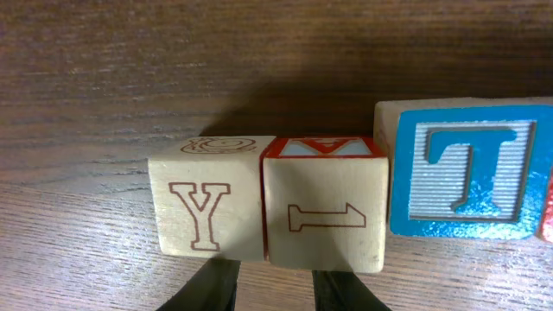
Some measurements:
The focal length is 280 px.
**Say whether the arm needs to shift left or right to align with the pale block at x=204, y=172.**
left

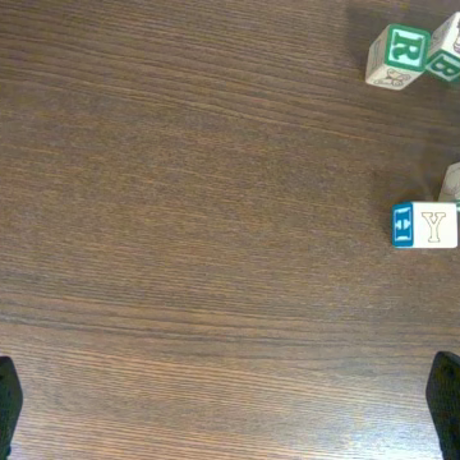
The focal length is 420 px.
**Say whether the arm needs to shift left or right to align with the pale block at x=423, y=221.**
right

